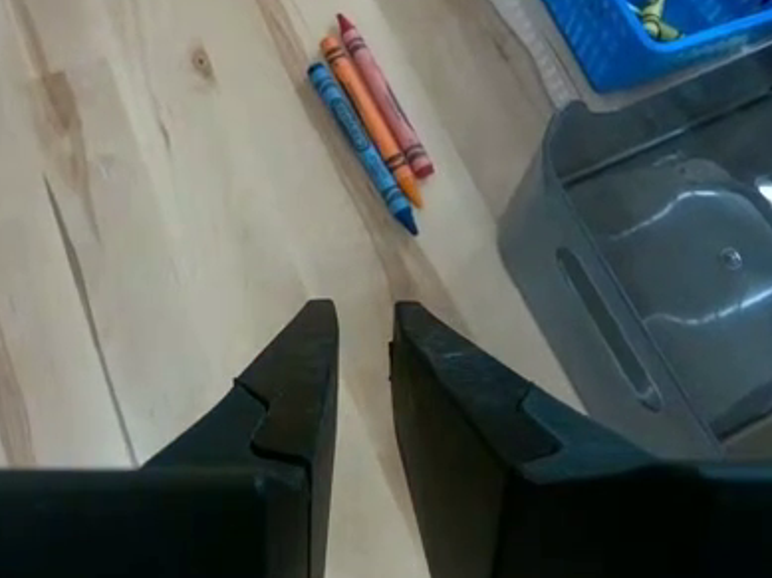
Moving the gripper 10 cm ahead, are its fingertips carried past the orange crayon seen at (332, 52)?
A: Yes B: No
B
Which vertical direction in the image leads the gripper toward the orange crayon?
A: down B: up
B
